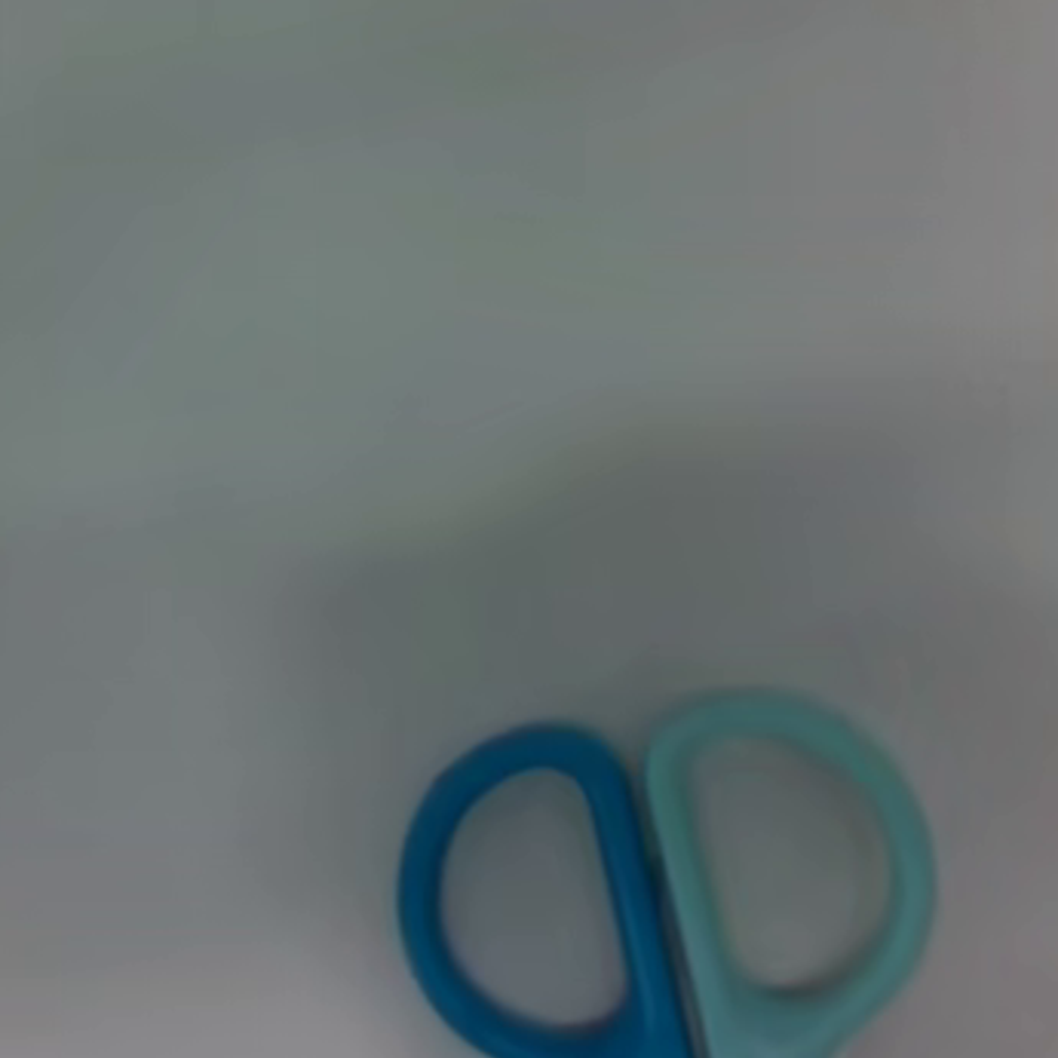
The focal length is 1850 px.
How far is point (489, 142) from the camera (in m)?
0.20
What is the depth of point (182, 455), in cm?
20.1
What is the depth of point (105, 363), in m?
0.20
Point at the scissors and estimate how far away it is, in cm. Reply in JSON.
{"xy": [752, 1028], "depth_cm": 18.4}
